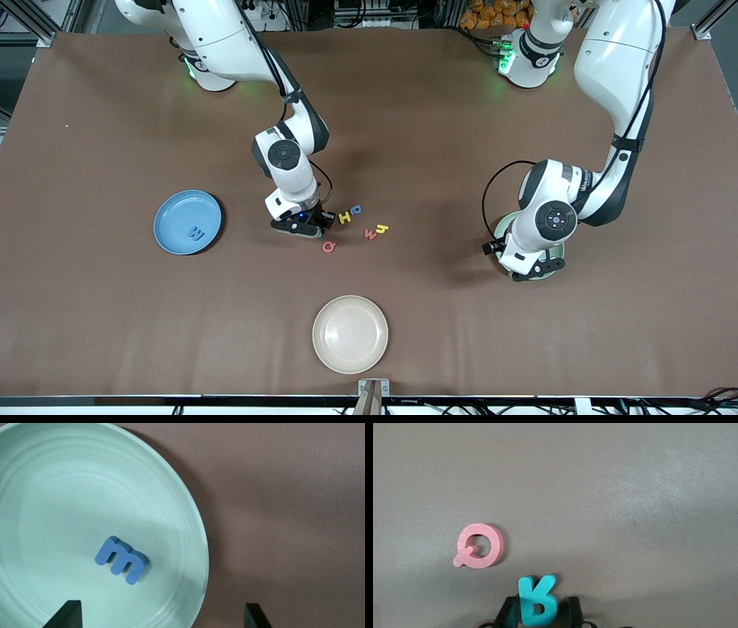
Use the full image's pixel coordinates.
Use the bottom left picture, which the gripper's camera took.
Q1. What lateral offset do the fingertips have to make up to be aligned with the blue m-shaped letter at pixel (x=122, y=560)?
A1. left by 0.034 m

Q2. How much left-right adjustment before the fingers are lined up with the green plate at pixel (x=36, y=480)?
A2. left by 0.101 m

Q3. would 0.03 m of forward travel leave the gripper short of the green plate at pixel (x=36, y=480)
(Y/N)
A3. Y

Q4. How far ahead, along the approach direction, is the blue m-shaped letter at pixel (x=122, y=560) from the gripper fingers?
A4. ~0.045 m

